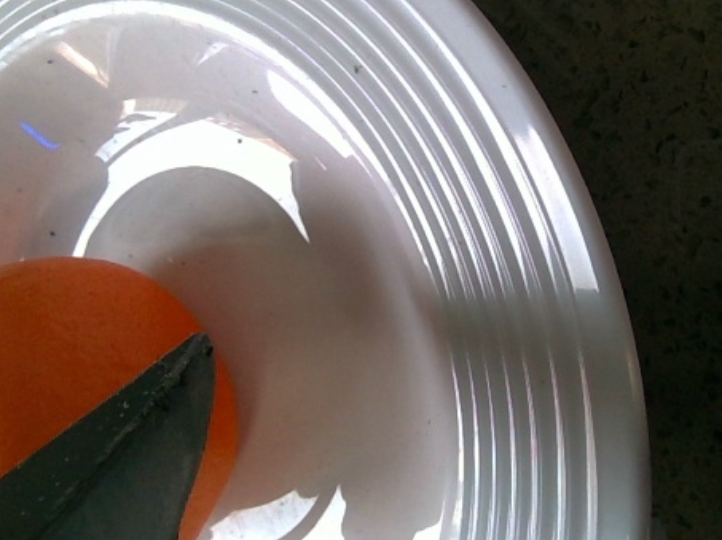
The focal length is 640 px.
### tool tip to the white ridged plate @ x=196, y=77, in tool frame
Left 5.7 centimetres, up 2.8 centimetres, forward 5.5 centimetres.

### Figure out whether the orange lies left or right of the hand.
Left.

### Quick check: fingertips to the orange, along the approach axis, how far?
Approximately 0.9 centimetres.

